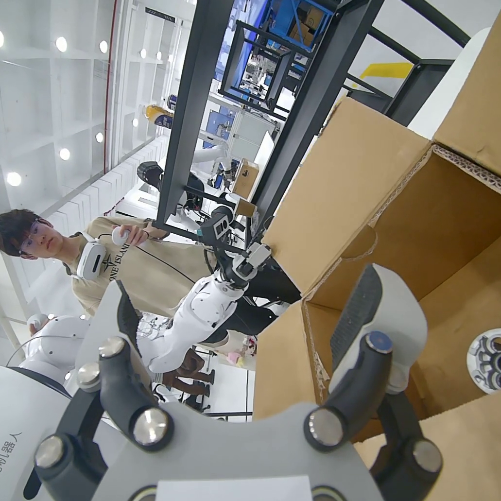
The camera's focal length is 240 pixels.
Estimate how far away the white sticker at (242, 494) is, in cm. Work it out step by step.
True size: about 3.1 cm
Edges: (156, 494), (311, 494)
Size in pixels = 311 - 156 = 155 px
Distance = focal length * true size / size in pixels = 240 * 3.1 / 155 = 4.8 cm
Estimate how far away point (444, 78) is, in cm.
40.5
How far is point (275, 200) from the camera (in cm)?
68.4
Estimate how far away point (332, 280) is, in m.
0.304
